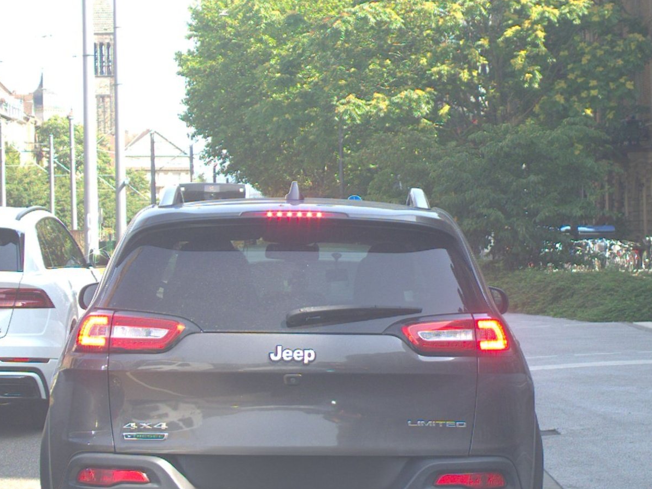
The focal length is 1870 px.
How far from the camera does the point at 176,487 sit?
631cm

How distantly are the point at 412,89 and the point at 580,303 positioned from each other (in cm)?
3634

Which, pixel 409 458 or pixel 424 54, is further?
pixel 424 54

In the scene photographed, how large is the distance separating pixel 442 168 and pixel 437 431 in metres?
35.6

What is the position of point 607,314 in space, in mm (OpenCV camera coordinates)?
(4074, 1005, 27180)

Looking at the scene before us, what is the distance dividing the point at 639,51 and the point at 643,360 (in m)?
44.7

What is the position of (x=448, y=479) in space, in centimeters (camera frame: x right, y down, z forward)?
(41, 78, 629)

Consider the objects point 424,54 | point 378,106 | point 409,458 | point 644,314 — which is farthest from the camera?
point 424,54

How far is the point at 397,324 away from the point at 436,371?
210mm

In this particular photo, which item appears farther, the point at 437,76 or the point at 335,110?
the point at 335,110

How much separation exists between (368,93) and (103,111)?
18320 mm

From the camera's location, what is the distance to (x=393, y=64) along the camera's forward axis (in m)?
67.9

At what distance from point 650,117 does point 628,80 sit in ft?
24.0

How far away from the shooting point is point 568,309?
97.1 feet

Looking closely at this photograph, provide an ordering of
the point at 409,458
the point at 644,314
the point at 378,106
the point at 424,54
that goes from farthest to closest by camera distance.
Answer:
the point at 424,54
the point at 378,106
the point at 644,314
the point at 409,458

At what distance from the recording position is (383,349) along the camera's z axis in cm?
633

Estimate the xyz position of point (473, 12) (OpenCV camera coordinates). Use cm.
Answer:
(483, -756, 6159)

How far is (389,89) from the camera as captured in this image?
217 feet

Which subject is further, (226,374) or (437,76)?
(437,76)

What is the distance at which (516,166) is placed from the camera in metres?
34.6

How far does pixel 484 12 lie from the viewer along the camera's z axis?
62.0 m

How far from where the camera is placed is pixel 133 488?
629cm

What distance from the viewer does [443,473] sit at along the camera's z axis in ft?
20.7
